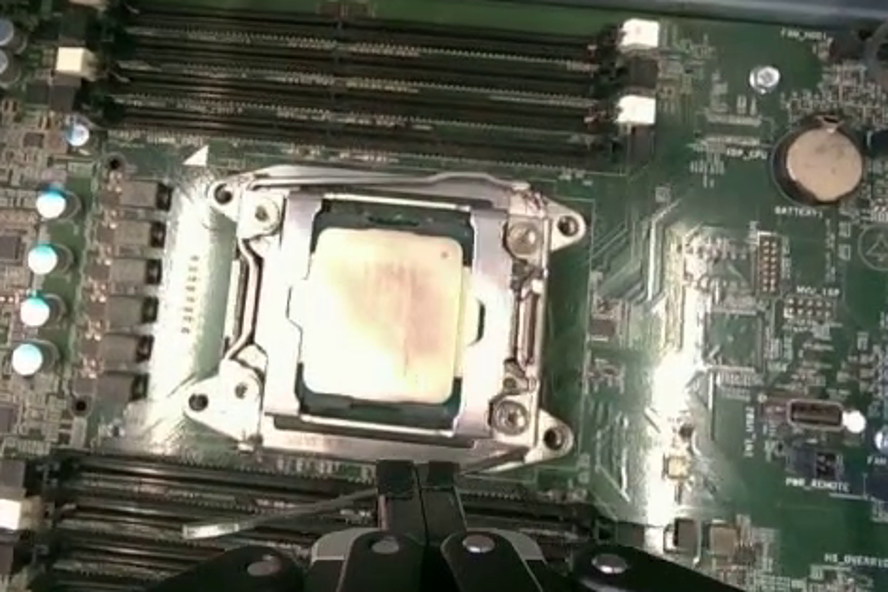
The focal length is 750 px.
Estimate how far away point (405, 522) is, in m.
0.129
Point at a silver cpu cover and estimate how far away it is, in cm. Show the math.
Position in the image: (386, 341)
Edge pixels: (373, 459), (391, 174)
Apparent span = √((391 − 373)² + (459 − 174)²) = 286 px
Physical span ≈ 7.5 cm
Distance = focal length × physical span ÷ apparent span = 750 × 7.5 ÷ 286 = 19.7 cm
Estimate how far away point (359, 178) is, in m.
0.201
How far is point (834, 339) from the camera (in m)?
0.197
